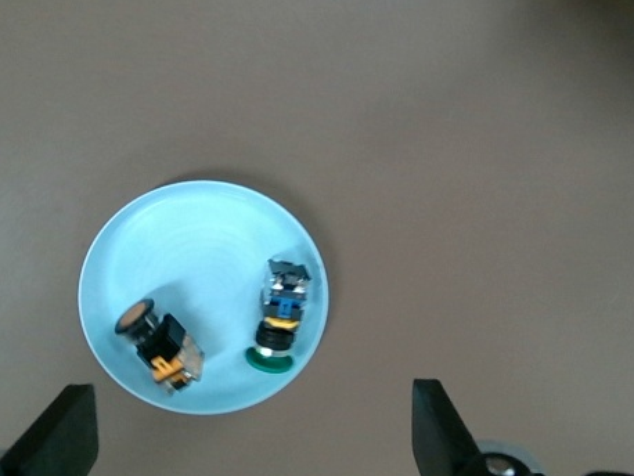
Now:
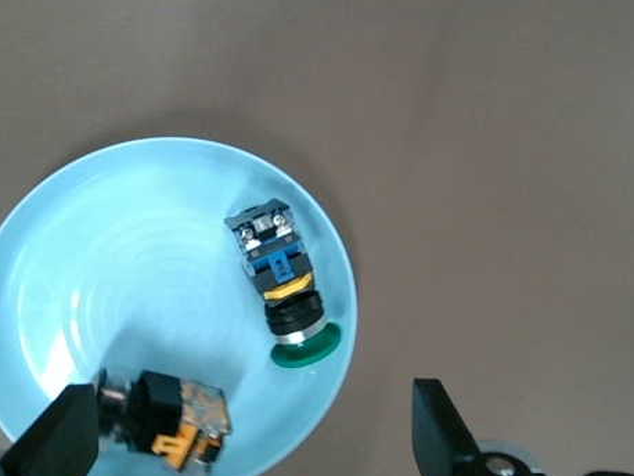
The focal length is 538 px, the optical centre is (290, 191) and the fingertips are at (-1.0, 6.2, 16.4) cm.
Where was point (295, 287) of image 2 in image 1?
[285, 325]
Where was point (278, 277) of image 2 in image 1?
[280, 313]
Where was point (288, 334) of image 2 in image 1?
[264, 347]
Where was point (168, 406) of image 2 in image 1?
[174, 343]
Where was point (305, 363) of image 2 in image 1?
[261, 368]
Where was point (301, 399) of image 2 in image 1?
[245, 387]
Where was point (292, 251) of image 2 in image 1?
[297, 304]
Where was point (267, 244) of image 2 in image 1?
[286, 291]
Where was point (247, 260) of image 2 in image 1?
[268, 293]
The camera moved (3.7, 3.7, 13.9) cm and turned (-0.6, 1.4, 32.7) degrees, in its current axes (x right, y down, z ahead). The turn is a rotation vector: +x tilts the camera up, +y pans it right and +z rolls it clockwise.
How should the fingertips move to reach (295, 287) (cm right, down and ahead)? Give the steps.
Match in image 1: (285, 325)
Lens distortion: small
Corrected for the turn = (285, 325) rotated by (0.6, -1.4, -32.7) degrees = (344, 304)
Parallax in x = 344 - 295 = 49 px
Pixels from centre = 344 - 290 = 54 px
Depth = (focal length * move right - pixels from centre * move ahead) / parallax = (538 * 3.7 - 54 * 13.9) / 49 = (1990.6 - 750.6) / 49 = 1240 / 49 = 25.3 cm
Right of the camera = (x - centre x) * depth / focal length = (295 - 290) * 25.3 / 538 = 0.2 cm
Down from the camera = (y - centre y) * depth / focal length = (287 - 191) * 25.3 / 538 = 4.5 cm
From the fingertips = (right, down, depth) - fingertips = (0.2, 4.5, 25.3) - (-1.0, 6.2, 16.4) = (1.2, -1.7, 8.9) cm
Between the fingers? no
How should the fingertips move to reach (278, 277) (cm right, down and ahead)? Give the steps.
Match in image 1: (280, 313)
Lens distortion: small
Corrected for the turn = (280, 313) rotated by (0.6, -1.4, -32.7) degrees = (333, 297)
Parallax in x = 333 - 278 = 55 px
Pixels from centre = 333 - 290 = 43 px
Depth = (focal length * move right - pixels from centre * move ahead) / parallax = (538 * 3.7 - 43 * 13.9) / 55 = (1990.6 - 597.7) / 55 = 1392.9 / 55 = 25.3 cm
Right of the camera = (x - centre x) * depth / focal length = (278 - 290) * 25.3 / 538 = -0.6 cm
Down from the camera = (y - centre y) * depth / focal length = (277 - 191) * 25.3 / 538 = 4.0 cm
From the fingertips = (right, down, depth) - fingertips = (-0.6, 4.0, 25.3) - (-1.0, 6.2, 16.4) = (0.4, -2.2, 8.9) cm
Between the fingers? no
